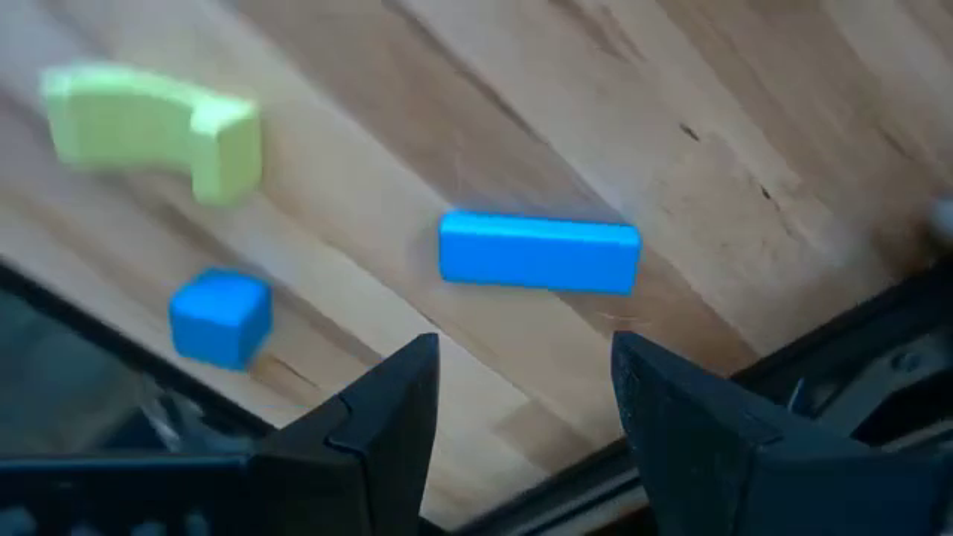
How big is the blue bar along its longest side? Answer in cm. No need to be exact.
8 centimeters
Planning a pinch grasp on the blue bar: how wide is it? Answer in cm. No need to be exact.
3 centimeters
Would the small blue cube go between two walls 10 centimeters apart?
Yes
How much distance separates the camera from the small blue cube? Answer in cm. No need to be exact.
20 centimeters
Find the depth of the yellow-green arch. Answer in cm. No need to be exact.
17 centimeters
